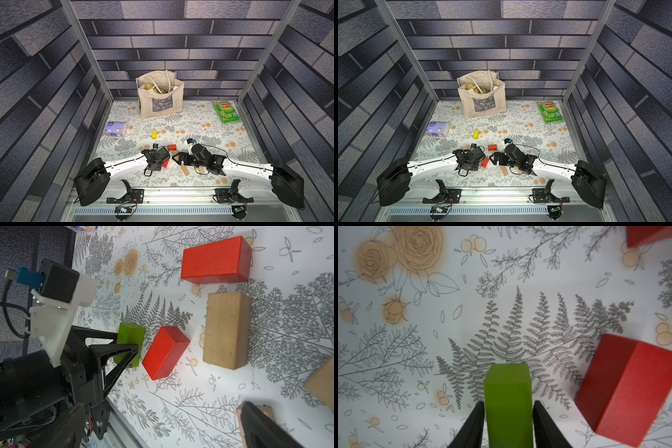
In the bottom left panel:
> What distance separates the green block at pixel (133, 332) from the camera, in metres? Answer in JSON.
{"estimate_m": 0.234}
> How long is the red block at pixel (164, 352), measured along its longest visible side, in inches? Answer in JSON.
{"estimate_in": 2.5}
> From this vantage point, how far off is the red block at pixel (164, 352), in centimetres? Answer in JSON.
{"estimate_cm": 18.1}
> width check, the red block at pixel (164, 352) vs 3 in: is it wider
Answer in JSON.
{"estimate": false}
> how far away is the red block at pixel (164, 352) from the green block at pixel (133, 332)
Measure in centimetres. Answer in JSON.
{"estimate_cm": 7.2}
